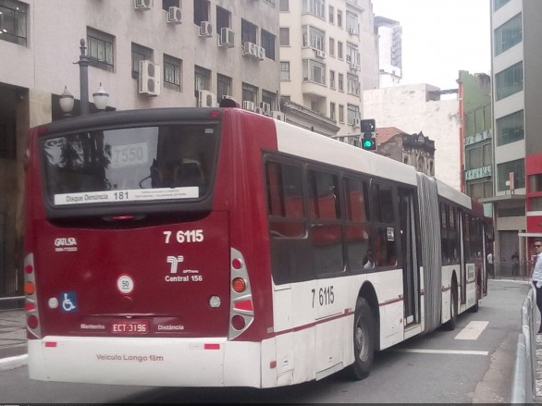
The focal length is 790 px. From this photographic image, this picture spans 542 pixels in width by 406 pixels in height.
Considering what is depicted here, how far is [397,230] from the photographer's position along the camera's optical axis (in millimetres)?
12492

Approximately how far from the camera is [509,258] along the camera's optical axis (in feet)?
204

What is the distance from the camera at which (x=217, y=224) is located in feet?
24.8

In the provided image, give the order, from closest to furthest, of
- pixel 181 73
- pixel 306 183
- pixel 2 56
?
pixel 306 183 → pixel 2 56 → pixel 181 73

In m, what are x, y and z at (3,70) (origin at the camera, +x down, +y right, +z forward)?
(-3.84, -7.78, 23.14)

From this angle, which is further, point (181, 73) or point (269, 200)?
point (181, 73)

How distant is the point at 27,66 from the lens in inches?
945

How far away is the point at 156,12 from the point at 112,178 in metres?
24.0

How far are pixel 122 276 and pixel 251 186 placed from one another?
5.18 feet

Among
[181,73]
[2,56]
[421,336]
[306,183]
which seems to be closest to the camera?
[306,183]

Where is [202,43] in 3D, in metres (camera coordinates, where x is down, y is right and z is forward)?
(-6.79, -2.94, 33.95)

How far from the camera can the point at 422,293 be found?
13957 millimetres

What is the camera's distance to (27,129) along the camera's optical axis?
970 inches

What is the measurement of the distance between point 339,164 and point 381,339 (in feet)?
9.27

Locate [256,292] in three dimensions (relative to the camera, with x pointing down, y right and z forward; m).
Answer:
(0.85, -0.14, 7.48)

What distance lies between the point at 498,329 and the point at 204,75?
20439mm

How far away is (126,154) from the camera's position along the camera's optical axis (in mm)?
7951

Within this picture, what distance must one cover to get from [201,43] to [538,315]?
20.3m

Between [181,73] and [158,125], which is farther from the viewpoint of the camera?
[181,73]

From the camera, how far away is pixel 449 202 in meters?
17.4

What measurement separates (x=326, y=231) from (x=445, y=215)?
803 centimetres

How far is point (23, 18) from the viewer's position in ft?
78.9

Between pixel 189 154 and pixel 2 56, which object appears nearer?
pixel 189 154
